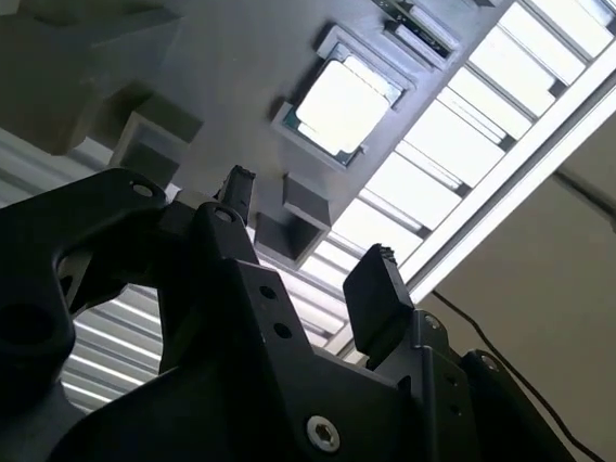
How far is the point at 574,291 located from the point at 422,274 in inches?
51.65

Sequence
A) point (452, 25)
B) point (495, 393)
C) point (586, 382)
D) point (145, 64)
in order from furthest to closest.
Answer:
point (586, 382), point (452, 25), point (145, 64), point (495, 393)

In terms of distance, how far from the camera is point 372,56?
23.8 centimetres

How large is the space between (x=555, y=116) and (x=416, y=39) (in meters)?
0.117

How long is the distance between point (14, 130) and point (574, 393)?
6.582 ft

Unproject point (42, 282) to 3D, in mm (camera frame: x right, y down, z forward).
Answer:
(-42, 8, 66)

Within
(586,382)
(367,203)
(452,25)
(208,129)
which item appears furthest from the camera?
(586,382)

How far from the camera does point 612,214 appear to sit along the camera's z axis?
0.464 meters

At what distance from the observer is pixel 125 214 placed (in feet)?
0.293

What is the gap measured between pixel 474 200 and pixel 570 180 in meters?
0.315

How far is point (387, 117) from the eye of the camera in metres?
0.258

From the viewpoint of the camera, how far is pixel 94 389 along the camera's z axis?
1.251 feet

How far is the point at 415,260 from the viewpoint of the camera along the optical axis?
322mm

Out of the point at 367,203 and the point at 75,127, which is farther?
the point at 367,203

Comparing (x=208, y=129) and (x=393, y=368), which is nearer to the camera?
(x=393, y=368)

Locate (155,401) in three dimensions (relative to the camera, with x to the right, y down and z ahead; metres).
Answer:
(-0.023, 0.026, 0.063)

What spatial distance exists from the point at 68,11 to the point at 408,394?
25.1 cm

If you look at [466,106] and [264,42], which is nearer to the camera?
[264,42]

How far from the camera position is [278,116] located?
0.807 ft

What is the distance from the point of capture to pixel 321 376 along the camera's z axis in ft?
0.238

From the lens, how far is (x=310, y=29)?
0.234 m

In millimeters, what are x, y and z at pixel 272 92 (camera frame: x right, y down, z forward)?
(-21, -80, 250)

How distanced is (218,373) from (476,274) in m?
1.388
